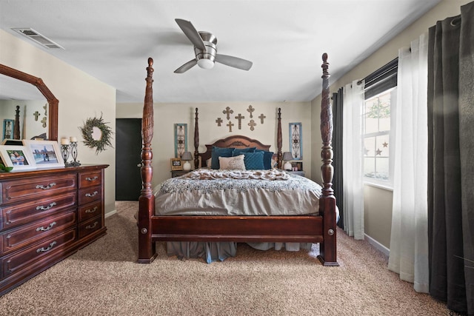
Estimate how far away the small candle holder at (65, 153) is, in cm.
260.7
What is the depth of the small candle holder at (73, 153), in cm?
272.1
